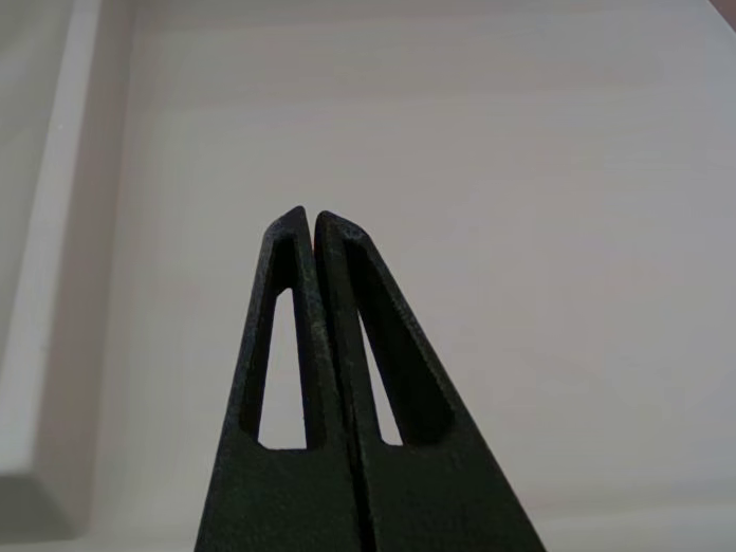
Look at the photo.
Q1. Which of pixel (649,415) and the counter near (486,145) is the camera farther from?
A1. the counter near (486,145)

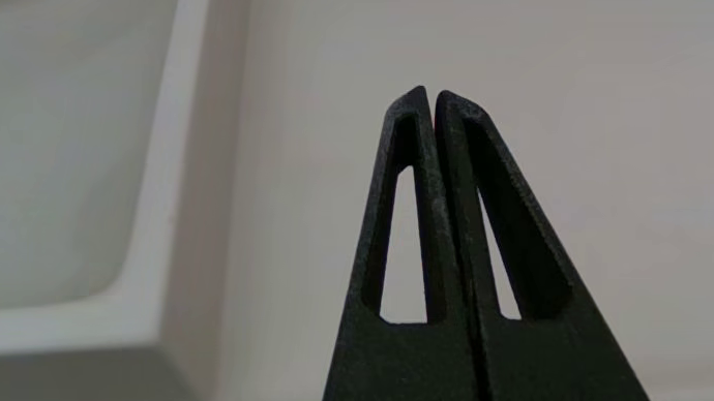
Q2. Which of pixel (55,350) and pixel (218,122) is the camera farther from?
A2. pixel (218,122)

